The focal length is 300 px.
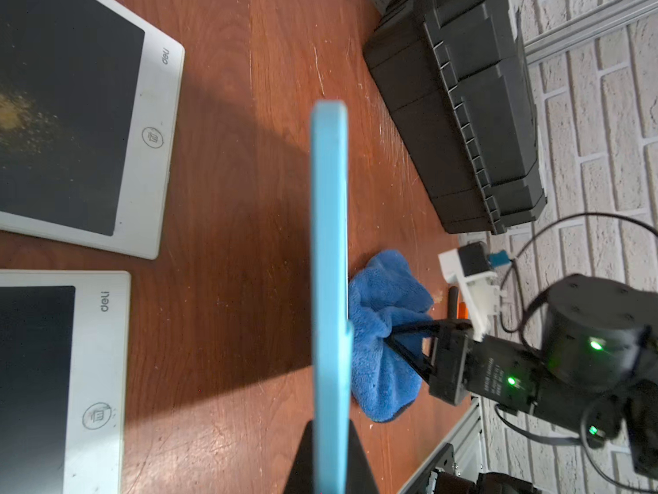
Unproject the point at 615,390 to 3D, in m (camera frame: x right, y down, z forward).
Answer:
(0.224, 0.105, 0.226)

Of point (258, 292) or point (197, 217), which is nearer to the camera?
point (197, 217)

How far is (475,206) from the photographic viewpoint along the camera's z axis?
558mm

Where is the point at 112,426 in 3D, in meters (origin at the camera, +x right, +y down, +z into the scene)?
(-0.128, 0.100, 0.173)

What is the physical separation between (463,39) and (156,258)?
0.424 m

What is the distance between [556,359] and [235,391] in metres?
0.261

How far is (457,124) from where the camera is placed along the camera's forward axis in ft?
1.476

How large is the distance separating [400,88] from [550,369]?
392 millimetres

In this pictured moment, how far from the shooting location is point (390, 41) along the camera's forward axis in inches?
16.53

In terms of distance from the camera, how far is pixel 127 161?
19.7 cm

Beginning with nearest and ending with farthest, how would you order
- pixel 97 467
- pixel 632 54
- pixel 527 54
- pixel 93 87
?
1. pixel 97 467
2. pixel 93 87
3. pixel 632 54
4. pixel 527 54

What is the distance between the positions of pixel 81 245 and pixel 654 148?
844 millimetres

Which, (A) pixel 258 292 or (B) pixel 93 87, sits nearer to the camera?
(B) pixel 93 87

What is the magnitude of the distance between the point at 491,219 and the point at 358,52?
0.360m

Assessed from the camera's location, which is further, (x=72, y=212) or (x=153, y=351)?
(x=153, y=351)

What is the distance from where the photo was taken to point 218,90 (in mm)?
258

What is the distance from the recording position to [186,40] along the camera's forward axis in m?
0.241

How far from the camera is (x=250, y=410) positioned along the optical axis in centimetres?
24.2

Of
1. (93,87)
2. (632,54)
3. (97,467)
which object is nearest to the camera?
(97,467)

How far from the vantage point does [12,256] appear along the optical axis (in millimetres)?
153

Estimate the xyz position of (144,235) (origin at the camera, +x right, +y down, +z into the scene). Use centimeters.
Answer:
(-12.3, -0.7, 19.9)

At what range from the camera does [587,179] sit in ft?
1.982

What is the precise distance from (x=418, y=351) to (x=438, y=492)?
277 millimetres
